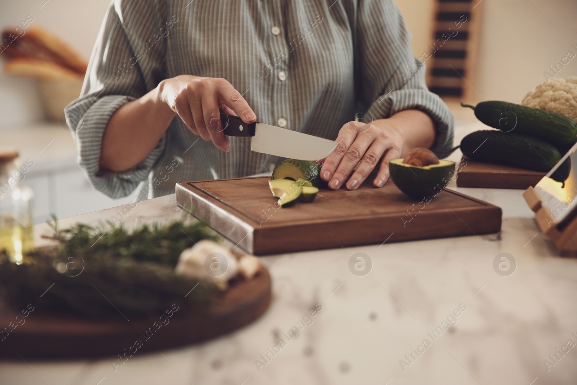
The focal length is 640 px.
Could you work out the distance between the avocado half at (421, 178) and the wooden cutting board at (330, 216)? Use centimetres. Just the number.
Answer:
14.7
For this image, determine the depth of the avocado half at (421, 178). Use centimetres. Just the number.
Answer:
88.9
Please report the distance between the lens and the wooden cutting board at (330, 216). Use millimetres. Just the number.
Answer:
842
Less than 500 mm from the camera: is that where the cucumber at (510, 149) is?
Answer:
no
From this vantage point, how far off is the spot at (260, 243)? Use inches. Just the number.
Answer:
31.8
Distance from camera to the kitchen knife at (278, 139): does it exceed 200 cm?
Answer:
no
